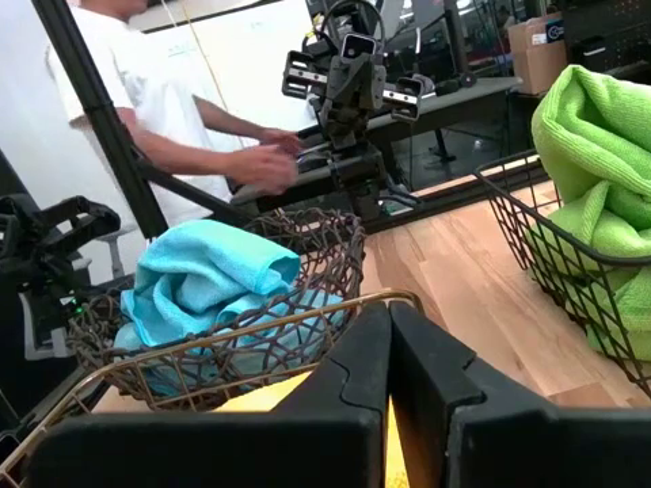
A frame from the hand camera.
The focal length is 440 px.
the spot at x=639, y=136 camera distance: 32.0 centimeters.
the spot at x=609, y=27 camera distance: 213.6 centimeters.
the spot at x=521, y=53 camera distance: 246.3 centimeters.
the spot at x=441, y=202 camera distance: 77.4 centimeters.
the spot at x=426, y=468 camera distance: 7.2 centimeters.
